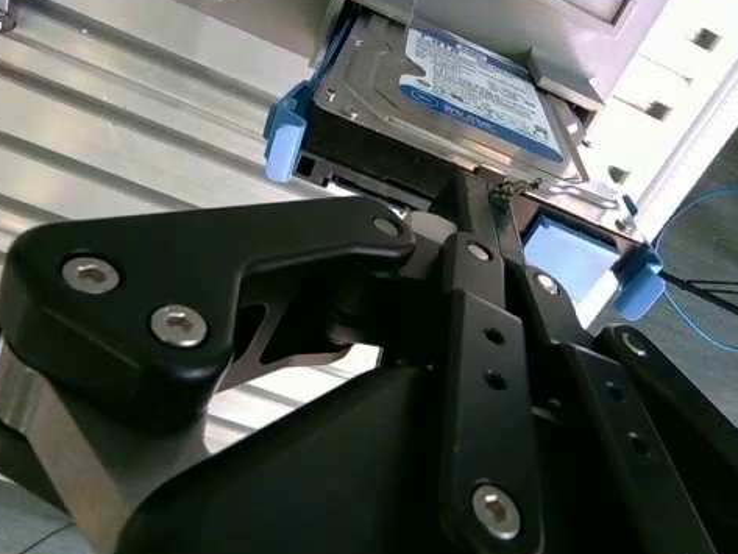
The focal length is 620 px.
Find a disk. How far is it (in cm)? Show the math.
Location: (457, 89)
Endpoints: (341, 53), (571, 145)
Span in the image = √((571 - 341)² + (145 - 53)²) = 248 px
Physical span ≈ 8.5 cm
Depth = focal length · physical span / span in the image = 620 · 8.5 / 248 = 21.2 cm
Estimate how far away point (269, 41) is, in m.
0.30
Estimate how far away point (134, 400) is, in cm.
6.8
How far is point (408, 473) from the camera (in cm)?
7.2
